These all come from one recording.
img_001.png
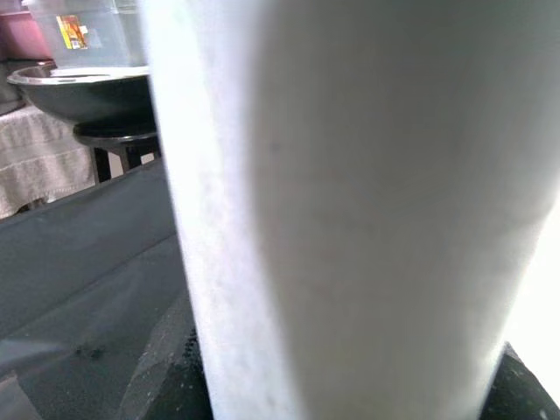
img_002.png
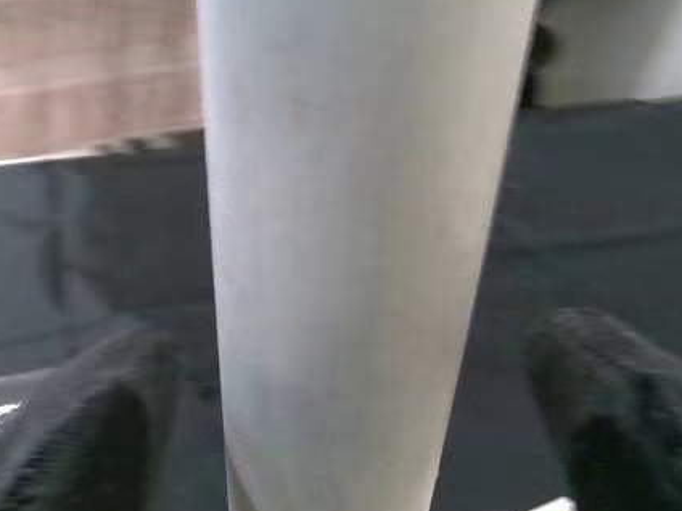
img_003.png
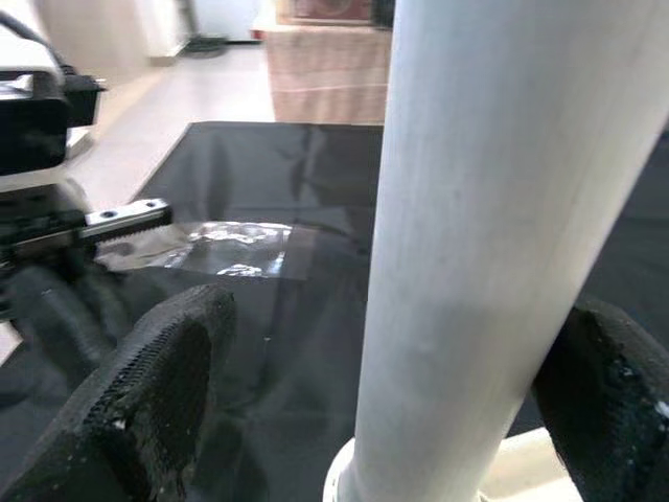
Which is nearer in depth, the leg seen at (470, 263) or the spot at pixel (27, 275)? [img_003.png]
I'd say the leg seen at (470, 263).
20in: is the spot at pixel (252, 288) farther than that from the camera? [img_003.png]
No.
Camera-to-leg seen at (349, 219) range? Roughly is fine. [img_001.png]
I'd say 2in.
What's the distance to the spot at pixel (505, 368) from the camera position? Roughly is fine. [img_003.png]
Depth: 3in.
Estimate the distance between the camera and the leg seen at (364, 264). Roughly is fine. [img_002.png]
Depth: 3in.
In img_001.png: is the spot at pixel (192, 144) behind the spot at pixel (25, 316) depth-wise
No.
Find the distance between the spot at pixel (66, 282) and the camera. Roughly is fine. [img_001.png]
Roughly 10in from the viewpoint.
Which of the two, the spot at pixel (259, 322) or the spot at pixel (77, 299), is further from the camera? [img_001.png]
The farther one is the spot at pixel (77, 299).
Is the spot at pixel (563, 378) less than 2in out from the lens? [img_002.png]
No.
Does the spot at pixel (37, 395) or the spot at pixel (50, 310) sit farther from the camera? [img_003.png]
Looks like the spot at pixel (37, 395).
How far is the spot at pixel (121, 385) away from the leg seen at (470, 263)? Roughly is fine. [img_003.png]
approx 2in
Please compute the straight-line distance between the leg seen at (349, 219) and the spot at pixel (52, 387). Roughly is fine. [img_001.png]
Looks like 8in.
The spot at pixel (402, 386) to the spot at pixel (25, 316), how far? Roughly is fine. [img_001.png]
They're about 10in apart.
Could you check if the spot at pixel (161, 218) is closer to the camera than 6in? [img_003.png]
No.
